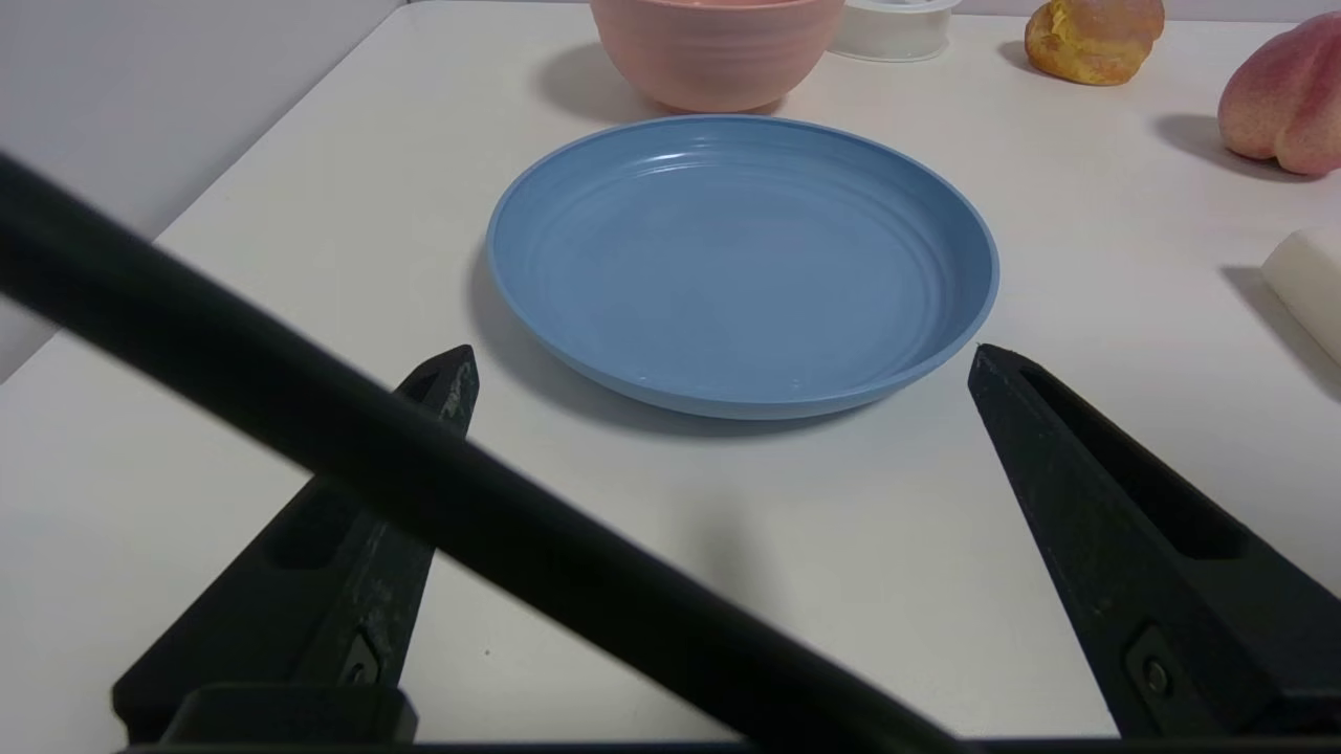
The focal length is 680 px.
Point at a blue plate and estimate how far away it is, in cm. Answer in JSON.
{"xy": [742, 263], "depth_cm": 29.4}
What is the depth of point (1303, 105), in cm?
33.4
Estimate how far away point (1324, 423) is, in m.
0.237
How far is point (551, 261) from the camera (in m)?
0.290
